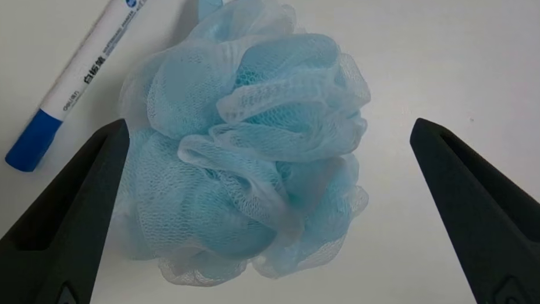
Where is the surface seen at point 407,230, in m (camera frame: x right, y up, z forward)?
(0.099, -0.057, 0.285)

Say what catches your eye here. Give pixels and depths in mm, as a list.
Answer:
- marker [81, 69]: 234 mm
- pouf [241, 137]: 144 mm

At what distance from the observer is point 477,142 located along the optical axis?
289mm

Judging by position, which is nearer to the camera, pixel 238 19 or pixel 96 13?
pixel 238 19

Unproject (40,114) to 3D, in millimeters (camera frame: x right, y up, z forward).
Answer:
(-148, 24, 227)

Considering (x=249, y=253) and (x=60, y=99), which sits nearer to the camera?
(x=249, y=253)

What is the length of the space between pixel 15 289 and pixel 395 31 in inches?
10.93

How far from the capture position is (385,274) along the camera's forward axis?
0.935ft

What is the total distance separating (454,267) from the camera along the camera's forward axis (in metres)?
0.29

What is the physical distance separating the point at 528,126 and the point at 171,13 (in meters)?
0.27

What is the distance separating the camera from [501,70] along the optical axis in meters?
0.29

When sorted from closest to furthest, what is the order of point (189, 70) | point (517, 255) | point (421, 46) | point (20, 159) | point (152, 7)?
point (517, 255), point (189, 70), point (20, 159), point (152, 7), point (421, 46)

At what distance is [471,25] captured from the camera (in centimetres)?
28.5

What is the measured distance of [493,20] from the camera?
28.8cm

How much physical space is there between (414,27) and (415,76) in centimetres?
3.6

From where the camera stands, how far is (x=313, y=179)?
0.502ft

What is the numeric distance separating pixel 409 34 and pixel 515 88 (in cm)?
9.0

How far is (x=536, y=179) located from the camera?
296mm
